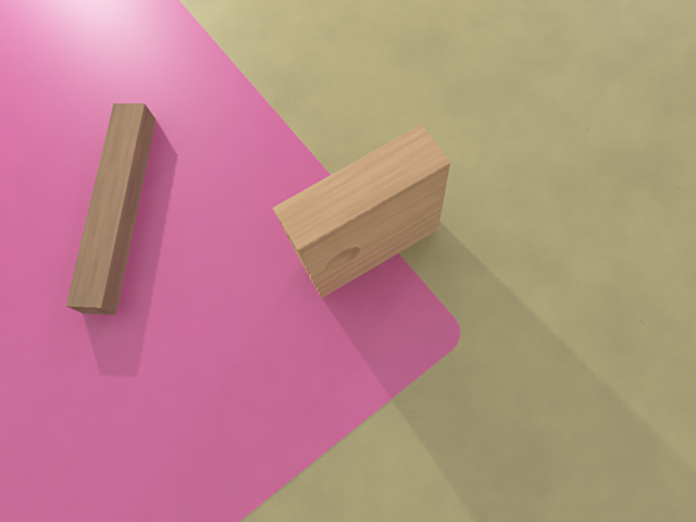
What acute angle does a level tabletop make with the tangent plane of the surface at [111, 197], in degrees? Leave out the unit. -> 0
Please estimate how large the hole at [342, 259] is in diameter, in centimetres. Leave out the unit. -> 2.2
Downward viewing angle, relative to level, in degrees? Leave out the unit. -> 70
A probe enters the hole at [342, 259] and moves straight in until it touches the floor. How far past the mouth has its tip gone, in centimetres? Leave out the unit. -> 0.4
